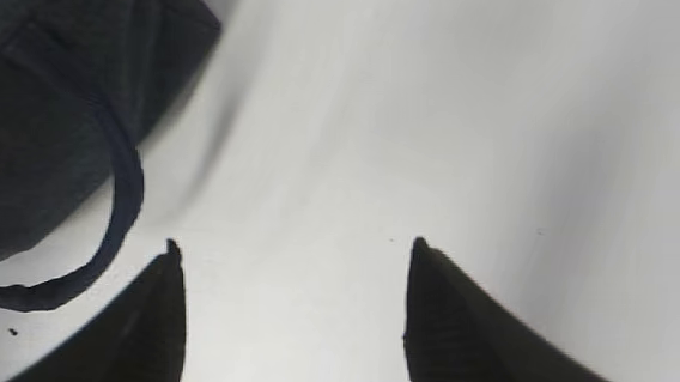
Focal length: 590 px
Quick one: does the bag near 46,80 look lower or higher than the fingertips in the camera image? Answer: In the camera image, the bag near 46,80 appears higher than the fingertips.
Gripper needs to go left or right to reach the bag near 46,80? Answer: Easy: left.
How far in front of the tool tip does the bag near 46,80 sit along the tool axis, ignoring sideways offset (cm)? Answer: Roughly 13.4cm.
